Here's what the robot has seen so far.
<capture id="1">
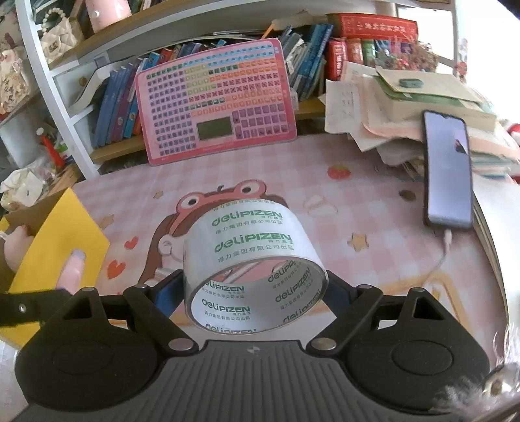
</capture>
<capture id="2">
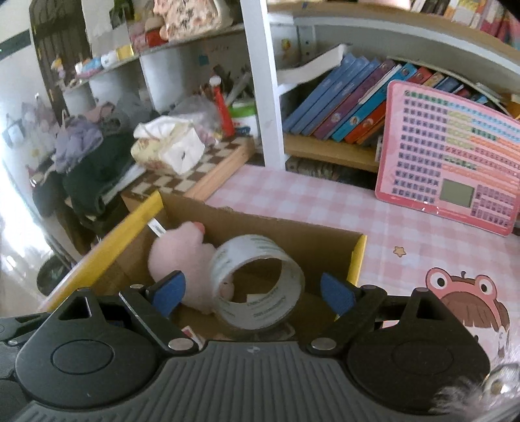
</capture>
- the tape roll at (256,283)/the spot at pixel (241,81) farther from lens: The spot at pixel (241,81).
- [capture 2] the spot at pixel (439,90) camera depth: 0.28 m.
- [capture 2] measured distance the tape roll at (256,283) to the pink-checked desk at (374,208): 0.24 m.
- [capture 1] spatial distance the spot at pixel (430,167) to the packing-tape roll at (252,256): 0.27 m.
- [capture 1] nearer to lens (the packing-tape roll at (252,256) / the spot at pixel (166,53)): The packing-tape roll at (252,256).
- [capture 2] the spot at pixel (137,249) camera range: 0.26 m.
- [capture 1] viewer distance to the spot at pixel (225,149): 0.47 m.
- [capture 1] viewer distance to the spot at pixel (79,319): 0.07 m.
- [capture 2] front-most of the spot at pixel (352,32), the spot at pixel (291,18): The spot at pixel (291,18).
